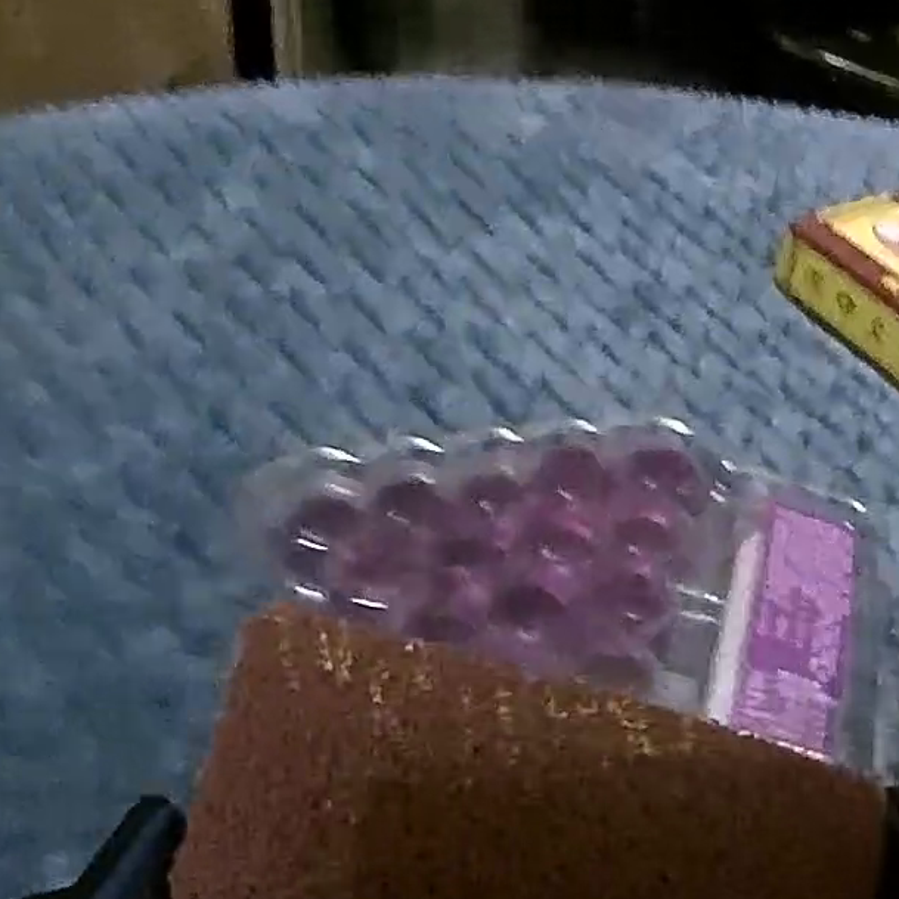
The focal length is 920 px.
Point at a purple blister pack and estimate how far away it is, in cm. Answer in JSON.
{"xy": [620, 558], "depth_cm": 16.7}
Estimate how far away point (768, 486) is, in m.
0.181
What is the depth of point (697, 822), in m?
0.102
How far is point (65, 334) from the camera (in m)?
0.204
